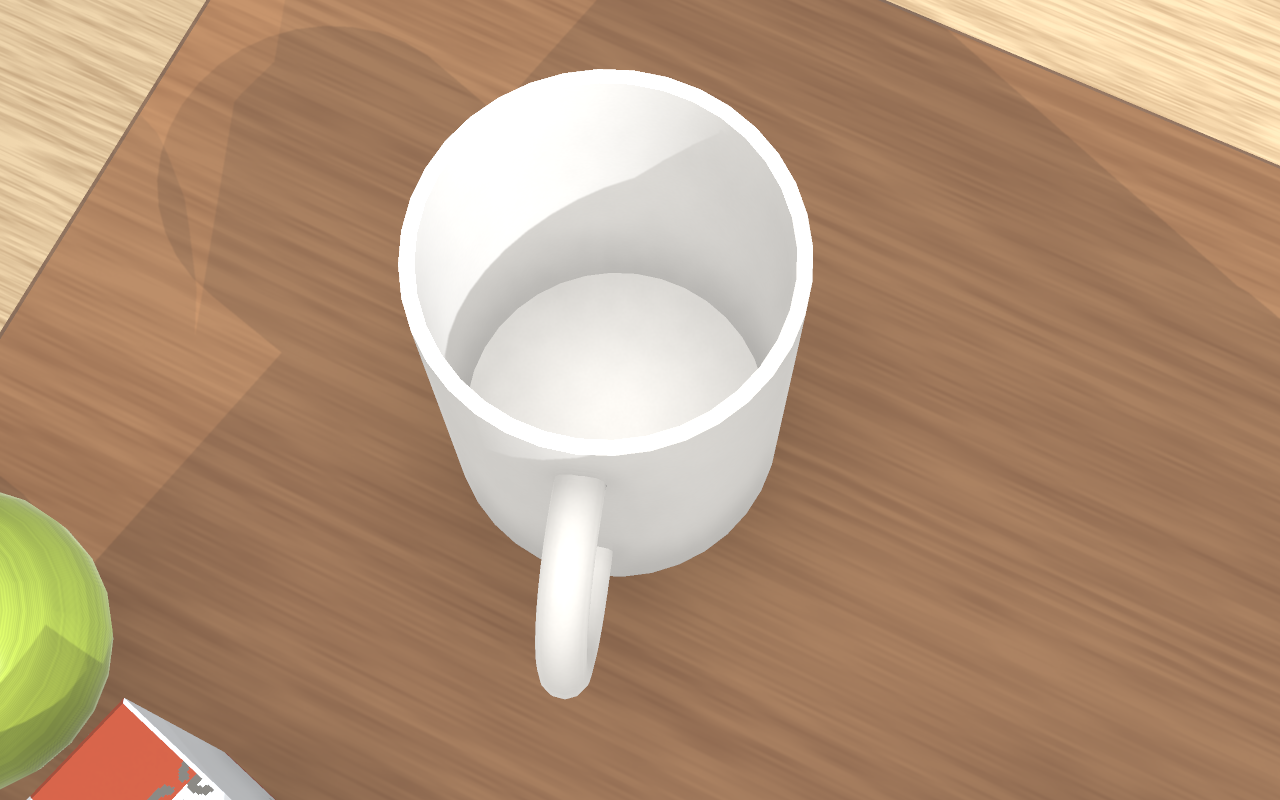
<question>If I drew a straight line from the mug seen at (607,327) to pixel (18,699), how long would it be?</question>
<answer>158 mm</answer>
<question>Say which is more distant from the camera: pixel (465,236) or the mug seen at (607,327).</question>
<answer>the mug seen at (607,327)</answer>
<question>Camera-wise, pixel (584,147) or pixel (299,228), which is closer?</question>
<answer>pixel (584,147)</answer>
<question>Any idea how far pixel (723,395) is from pixel (299,228)?</question>
<answer>113 mm</answer>
<question>please estimate depth for pixel (18,699)</question>
<answer>377 mm</answer>
<question>Tell me how far into the scene pixel (723,395) sits, measured from the camera.</question>
<answer>444 mm</answer>
<question>Say the depth of pixel (1019,54).</question>
<answer>1149 mm</answer>
<question>Guess how far pixel (601,558) is from the lens.</question>
<answer>407 mm</answer>
